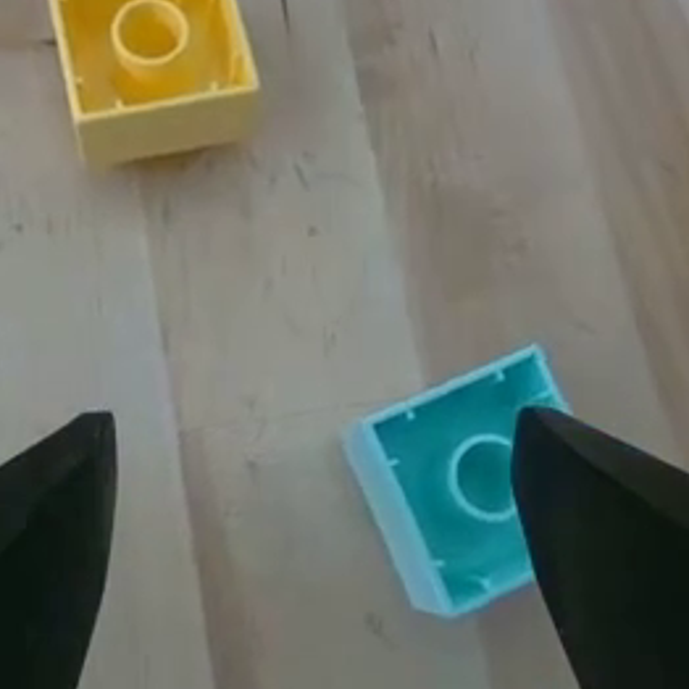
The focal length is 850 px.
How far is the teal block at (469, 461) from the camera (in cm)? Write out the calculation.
Physical size ~ 3.2 cm
Edges: (436, 387), (524, 584)
Apparent size = sqrt((524 - 436)**2 + (584 - 387)**2) = 216 px
Depth = focal length * physical size / apparent size = 850 * 3.2 / 216 = 12.6 cm
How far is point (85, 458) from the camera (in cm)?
9.0
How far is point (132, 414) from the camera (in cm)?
15.0
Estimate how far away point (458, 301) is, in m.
0.161
